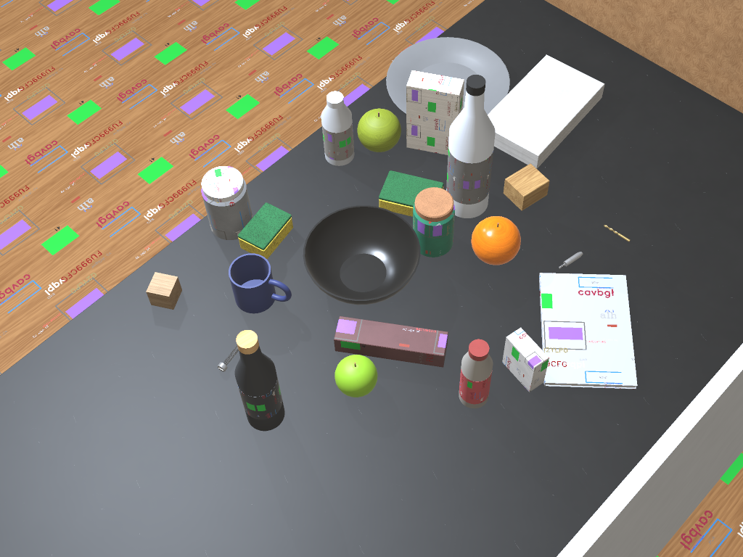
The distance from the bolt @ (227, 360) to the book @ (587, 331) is 0.59 meters.
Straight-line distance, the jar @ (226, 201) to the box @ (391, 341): 0.37 meters.
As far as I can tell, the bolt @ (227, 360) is 1.66 meters from the camera.
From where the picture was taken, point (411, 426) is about 1.59 meters away.
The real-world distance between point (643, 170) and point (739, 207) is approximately 0.18 meters.
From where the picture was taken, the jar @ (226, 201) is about 1.72 meters away.
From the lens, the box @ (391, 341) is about 1.64 meters away.
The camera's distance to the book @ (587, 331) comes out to 1.67 meters.
